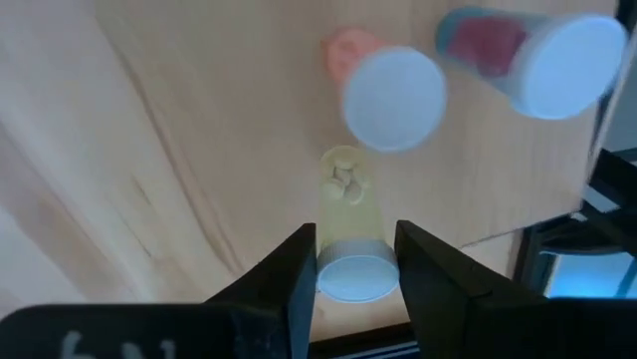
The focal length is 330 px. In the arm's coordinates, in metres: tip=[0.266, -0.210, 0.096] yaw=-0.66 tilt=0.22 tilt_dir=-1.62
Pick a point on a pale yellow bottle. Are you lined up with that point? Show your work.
Pale yellow bottle: at (345, 203)
Going straight down, the gripper lands at: (352, 236)
Gap right in the picture ~ -0.003 m
Gap up in the picture ~ 0.013 m
Picture right, in the arm's axes = (cos(yaw), sin(yaw)) = (cos(-0.66), sin(-0.66)) = (0.790, -0.613)
Picture up, in the arm's axes = (-sin(yaw), cos(yaw)) = (0.613, 0.790)
Move = gap right * picture right + gap up * picture up = -0.003 * (0.790, -0.613) + 0.013 * (0.613, 0.790) = (0.006, 0.012) m
Goal = tip + move = (0.266, -0.210) + (0.006, 0.012) = (0.272, -0.198) m
Distance to move = sqrt(0.006**2 + 0.012**2) = 0.013 m
Lined up (within 0.02 m)? 0.013 < 0.02, so yes
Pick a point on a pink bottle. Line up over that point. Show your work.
Pink bottle: at (393, 95)
Going straight down, the gripper lands at: (352, 236)
Gap right in the picture ~ 0.006 m
Gap up in the picture ~ 0.049 m
Picture right, in the arm's axes = (cos(yaw), sin(yaw)) = (cos(-0.66), sin(-0.66)) = (0.790, -0.613)
Picture up, in the arm's axes = (-sin(yaw), cos(yaw)) = (0.613, 0.790)
Move = gap right * picture right + gap up * picture up = 0.006 * (0.790, -0.613) + 0.049 * (0.613, 0.790) = (0.035, 0.035) m
Goal = tip + move = (0.266, -0.210) + (0.035, 0.035) = (0.301, -0.175) m
Distance to move = sqrt(0.035**2 + 0.035**2) = 0.049 m
Lined up before the move (within 0.02 m)? 0.049 >= 0.02, so no
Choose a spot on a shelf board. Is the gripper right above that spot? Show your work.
Shelf board: at (200, 150)
Going straight down, the gripper lands at: (352, 236)
Gap right in the picture ~ -0.072 m
Gap up in the picture ~ -0.013 m, after correcting for the viewing angle (in raw pixels, the point is above the landing spot)
Picture right, in the arm's axes = (cos(yaw), sin(yaw)) = (cos(-0.66), sin(-0.66)) = (0.790, -0.613)
Picture up, in the arm's axes = (-sin(yaw), cos(yaw)) = (0.613, 0.790)
Move = gap right * picture right + gap up * picture up = -0.072 * (0.790, -0.613) + (-0.013) * (0.613, 0.790) = (-0.065, 0.034) m
Goal = tip + move = (0.266, -0.210) + (-0.065, 0.034) = (0.201, -0.176) m
Distance to move = sqrt((-0.065)**2 + 0.034**2) = 0.073 m
Lined up (within 0.02 m)? 0.073 >= 0.02, so no
